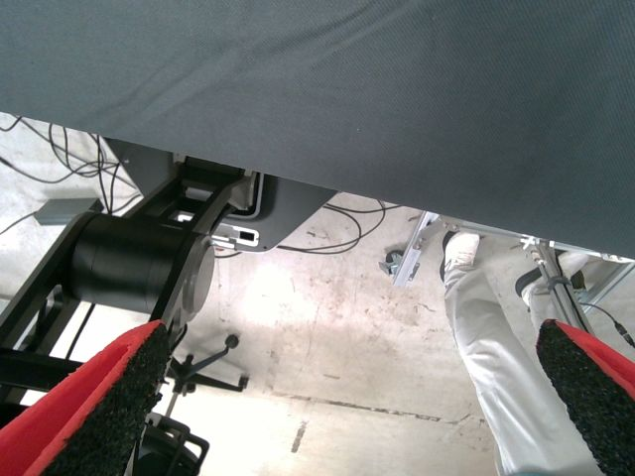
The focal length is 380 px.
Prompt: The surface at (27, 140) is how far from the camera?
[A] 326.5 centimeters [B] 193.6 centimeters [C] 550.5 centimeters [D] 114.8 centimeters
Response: D

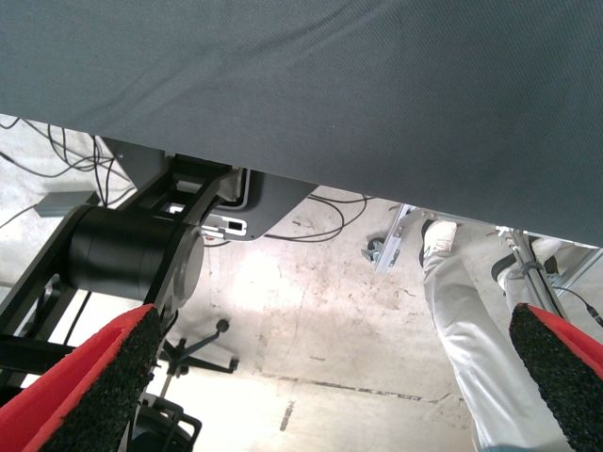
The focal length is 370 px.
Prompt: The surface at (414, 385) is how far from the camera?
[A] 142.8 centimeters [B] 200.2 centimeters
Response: B

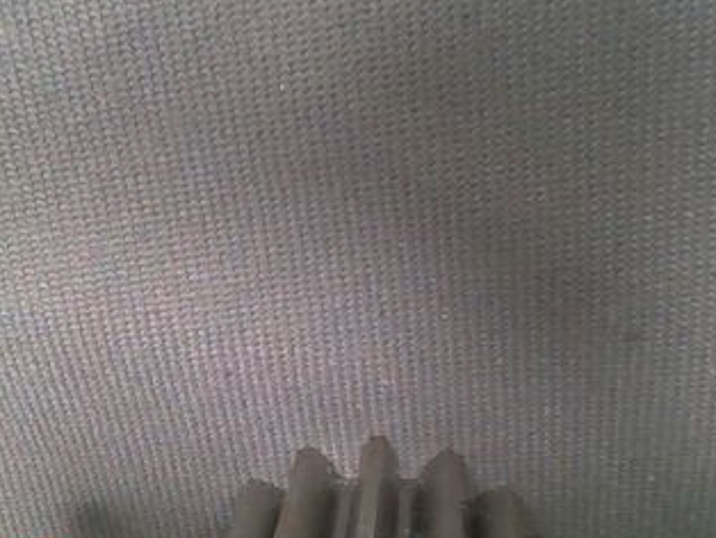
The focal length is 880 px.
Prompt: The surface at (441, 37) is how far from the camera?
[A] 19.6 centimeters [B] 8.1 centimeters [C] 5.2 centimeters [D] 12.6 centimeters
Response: B

